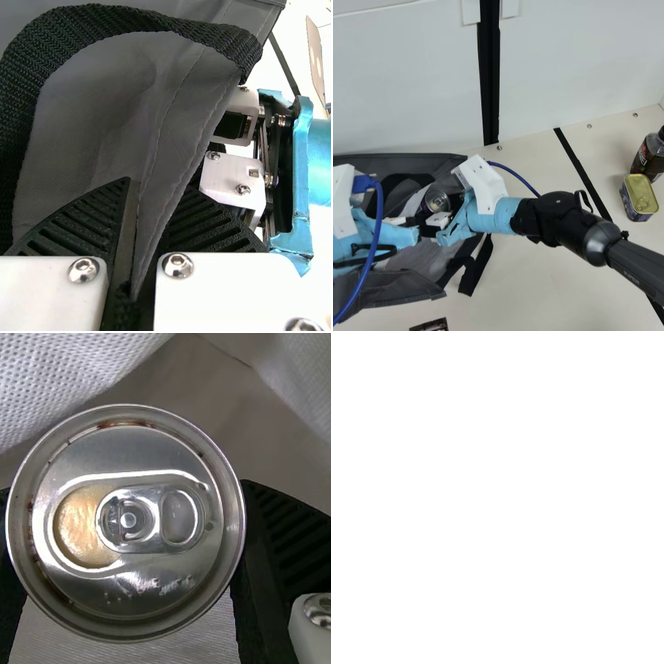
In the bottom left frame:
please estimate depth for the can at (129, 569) 9.0 cm or so.
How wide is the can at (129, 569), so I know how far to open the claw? 5.5 cm
